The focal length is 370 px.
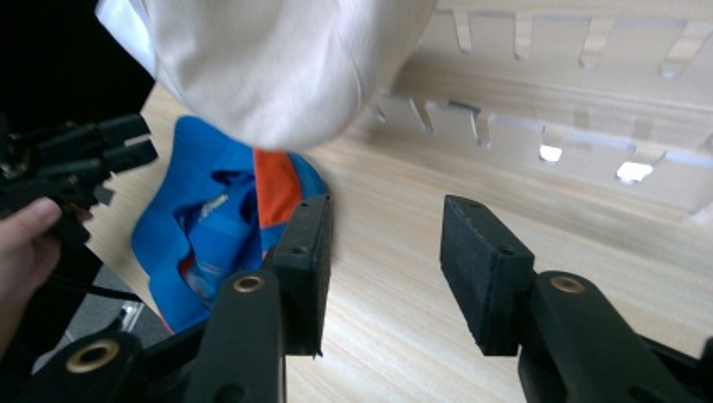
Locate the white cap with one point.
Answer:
(278, 59)

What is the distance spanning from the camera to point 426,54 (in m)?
0.287

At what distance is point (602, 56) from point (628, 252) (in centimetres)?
11.5

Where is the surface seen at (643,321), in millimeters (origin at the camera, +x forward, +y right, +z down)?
(195, 155, 65)

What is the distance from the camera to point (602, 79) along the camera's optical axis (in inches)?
9.05

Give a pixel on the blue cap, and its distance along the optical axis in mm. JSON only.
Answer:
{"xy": [214, 227], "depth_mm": 305}

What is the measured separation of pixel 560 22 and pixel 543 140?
7.0cm

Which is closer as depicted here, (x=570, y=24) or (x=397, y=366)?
(x=570, y=24)

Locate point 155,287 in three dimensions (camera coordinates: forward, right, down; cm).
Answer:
(31.9, -17.6, 7.6)

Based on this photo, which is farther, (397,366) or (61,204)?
(61,204)

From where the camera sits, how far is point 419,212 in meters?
0.272

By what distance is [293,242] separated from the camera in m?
0.077

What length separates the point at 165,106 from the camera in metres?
0.474

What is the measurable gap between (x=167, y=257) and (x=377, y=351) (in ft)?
0.711

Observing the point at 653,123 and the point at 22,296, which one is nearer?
the point at 653,123

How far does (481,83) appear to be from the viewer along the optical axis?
0.276m

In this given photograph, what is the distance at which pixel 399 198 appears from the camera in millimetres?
283

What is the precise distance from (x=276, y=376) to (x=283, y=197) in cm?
24.2

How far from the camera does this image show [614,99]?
0.231 metres
